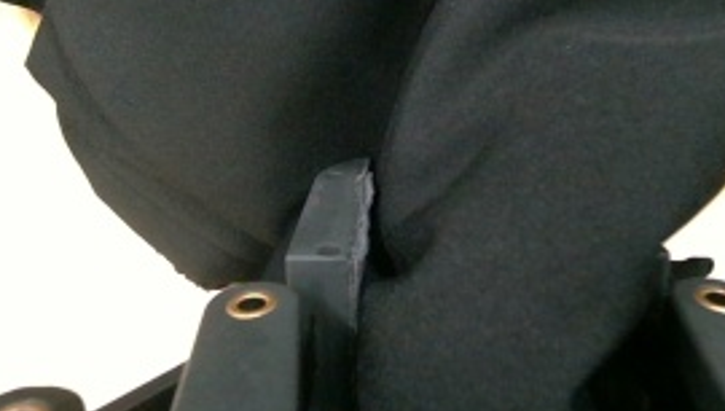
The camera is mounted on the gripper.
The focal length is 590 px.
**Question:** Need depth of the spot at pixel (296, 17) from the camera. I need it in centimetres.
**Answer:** The depth is 8.7 cm.

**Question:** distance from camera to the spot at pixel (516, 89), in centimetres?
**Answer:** Somewhere near 7.2 cm.

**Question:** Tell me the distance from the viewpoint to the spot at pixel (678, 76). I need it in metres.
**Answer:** Its depth is about 0.068 m.

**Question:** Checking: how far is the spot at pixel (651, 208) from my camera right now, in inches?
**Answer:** About 2.6 in.

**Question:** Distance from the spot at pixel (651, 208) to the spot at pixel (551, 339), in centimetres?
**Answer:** Around 2.0 cm, point to point.

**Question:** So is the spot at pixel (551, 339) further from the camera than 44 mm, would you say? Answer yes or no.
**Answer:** Yes

